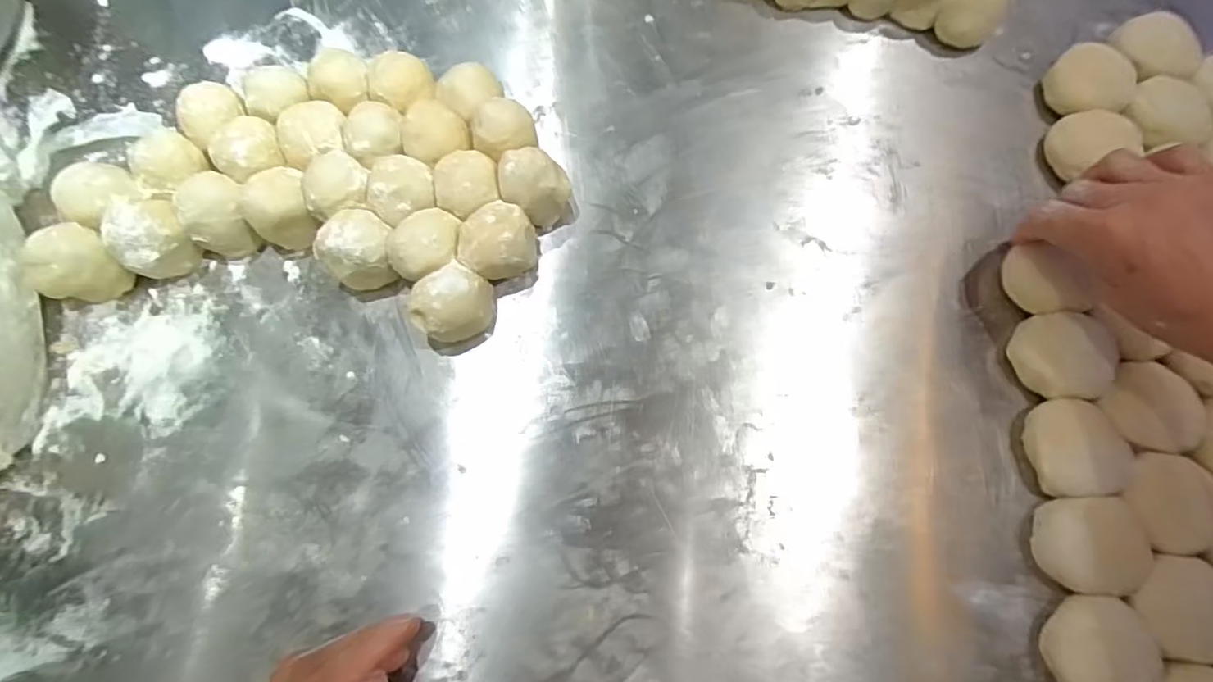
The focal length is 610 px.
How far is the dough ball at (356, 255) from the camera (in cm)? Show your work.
Edges: (312, 250), (387, 250)
Real size: about 4.5 cm
Apparent size = 387 - 312 = 75 px
Distance = focal length * real size / apparent size = 610 * 4.5 / 75 = 36.6 cm
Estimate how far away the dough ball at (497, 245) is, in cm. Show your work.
Edges: (457, 245), (538, 245)
Real size: about 5.1 cm
Apparent size = 538 - 457 = 81 px
Distance = focal length * real size / apparent size = 610 * 5.1 / 81 = 38.4 cm
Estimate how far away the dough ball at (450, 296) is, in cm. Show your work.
Edges: (407, 301), (495, 301)
Real size: about 5.3 cm
Apparent size = 495 - 407 = 88 px
Distance = focal length * real size / apparent size = 610 * 5.3 / 88 = 36.7 cm
